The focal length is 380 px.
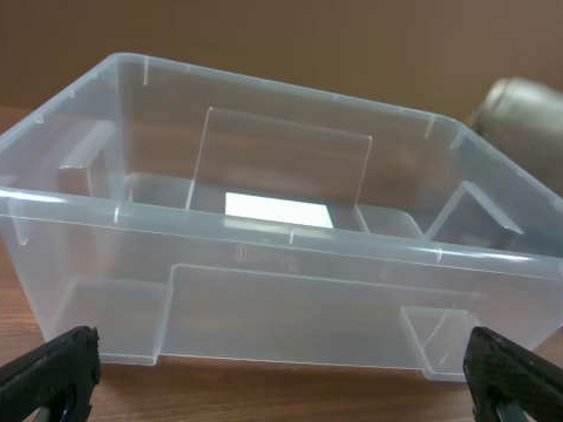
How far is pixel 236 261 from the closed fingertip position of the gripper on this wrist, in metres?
0.106

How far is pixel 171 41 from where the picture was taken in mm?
507

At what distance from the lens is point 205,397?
0.795 ft

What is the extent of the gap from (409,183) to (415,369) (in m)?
0.244

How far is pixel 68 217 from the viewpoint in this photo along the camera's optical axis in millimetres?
164

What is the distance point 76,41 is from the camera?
1.598 ft

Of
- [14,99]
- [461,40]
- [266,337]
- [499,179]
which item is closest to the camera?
[266,337]

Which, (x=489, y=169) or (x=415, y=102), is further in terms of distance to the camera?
(x=415, y=102)

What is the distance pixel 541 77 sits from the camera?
64.8 cm

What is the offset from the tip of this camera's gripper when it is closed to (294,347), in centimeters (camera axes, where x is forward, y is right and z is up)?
(16.8, 0.9, -6.1)

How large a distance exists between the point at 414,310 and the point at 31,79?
0.547 m

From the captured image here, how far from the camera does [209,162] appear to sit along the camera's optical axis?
43.4 cm

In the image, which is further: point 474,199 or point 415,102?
point 415,102

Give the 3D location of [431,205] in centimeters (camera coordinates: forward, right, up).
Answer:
(44.8, 17.7, 0.6)

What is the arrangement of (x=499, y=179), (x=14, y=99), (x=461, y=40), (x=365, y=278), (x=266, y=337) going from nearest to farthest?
(x=365, y=278)
(x=266, y=337)
(x=499, y=179)
(x=14, y=99)
(x=461, y=40)

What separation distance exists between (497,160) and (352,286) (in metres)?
0.241

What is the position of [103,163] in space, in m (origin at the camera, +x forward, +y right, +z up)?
(0.309, -0.144, 0.038)

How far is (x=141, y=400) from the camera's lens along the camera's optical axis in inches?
9.14

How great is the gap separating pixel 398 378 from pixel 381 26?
474 mm

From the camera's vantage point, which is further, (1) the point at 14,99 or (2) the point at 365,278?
(1) the point at 14,99

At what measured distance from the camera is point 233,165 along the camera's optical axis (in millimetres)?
439

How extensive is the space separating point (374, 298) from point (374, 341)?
5.4 cm

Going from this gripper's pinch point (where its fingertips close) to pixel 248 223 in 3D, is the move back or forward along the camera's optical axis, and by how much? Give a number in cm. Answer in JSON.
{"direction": "forward", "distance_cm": 8.3}

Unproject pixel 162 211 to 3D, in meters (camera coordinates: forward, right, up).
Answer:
(0.170, -0.053, 0.000)

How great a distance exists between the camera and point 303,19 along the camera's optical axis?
519mm

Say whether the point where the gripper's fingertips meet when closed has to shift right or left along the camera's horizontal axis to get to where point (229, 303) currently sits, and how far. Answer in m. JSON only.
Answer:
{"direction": "left", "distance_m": 0.031}

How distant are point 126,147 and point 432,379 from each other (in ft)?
1.171
